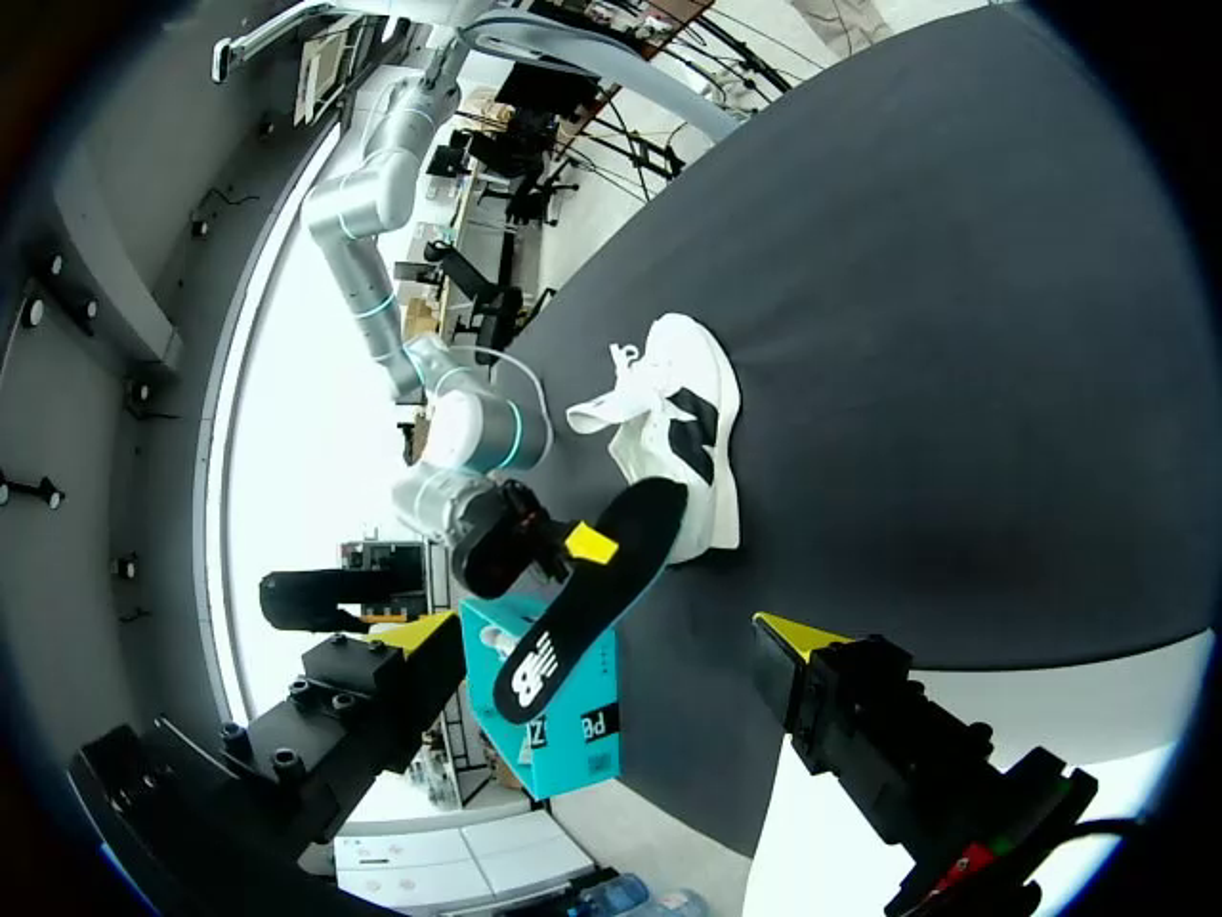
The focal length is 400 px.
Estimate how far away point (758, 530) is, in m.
0.391
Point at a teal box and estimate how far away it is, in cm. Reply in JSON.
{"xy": [562, 753], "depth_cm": 49.8}
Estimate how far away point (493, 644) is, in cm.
77.3
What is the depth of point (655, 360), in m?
0.442
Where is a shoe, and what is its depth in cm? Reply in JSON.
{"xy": [673, 402], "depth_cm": 41.5}
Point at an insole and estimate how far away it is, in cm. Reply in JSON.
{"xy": [642, 516], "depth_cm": 35.9}
